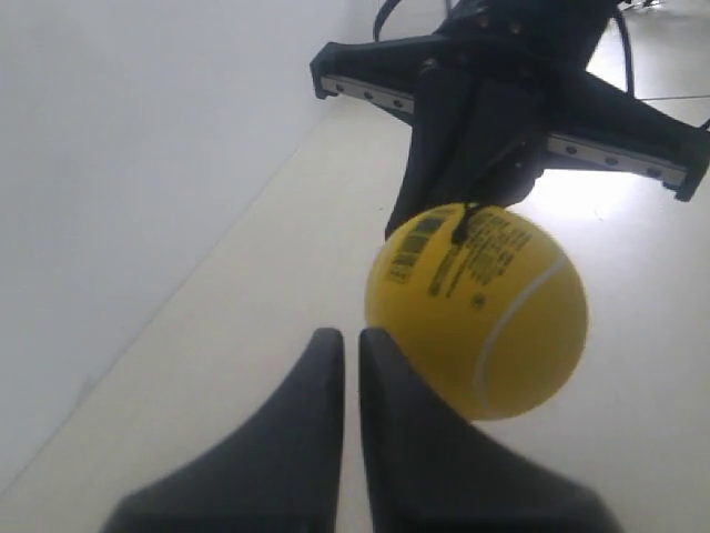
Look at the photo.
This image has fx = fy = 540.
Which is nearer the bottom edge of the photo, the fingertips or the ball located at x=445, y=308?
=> the fingertips
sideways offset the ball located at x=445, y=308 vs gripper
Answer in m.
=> right 0.020 metres
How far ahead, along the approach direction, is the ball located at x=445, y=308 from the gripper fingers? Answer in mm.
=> 16 millimetres
